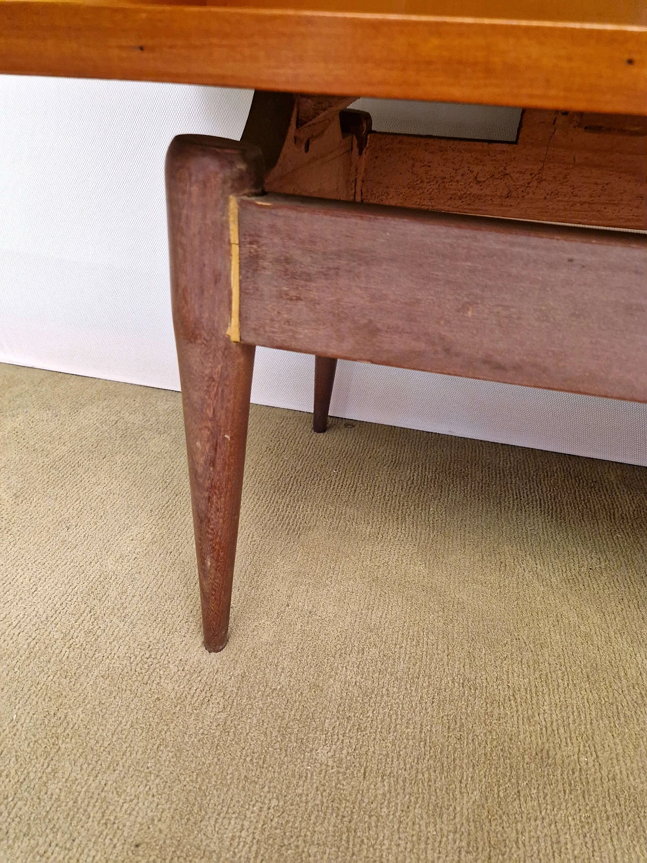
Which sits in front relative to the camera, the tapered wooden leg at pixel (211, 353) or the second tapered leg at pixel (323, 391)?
the tapered wooden leg

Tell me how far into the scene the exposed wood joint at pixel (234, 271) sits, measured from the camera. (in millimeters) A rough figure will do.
~688 mm

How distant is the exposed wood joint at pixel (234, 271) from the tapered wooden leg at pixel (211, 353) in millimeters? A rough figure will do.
~67 mm

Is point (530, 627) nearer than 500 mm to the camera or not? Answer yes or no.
no

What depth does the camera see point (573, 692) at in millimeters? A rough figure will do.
~838 mm

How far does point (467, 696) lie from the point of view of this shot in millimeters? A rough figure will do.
~825 mm

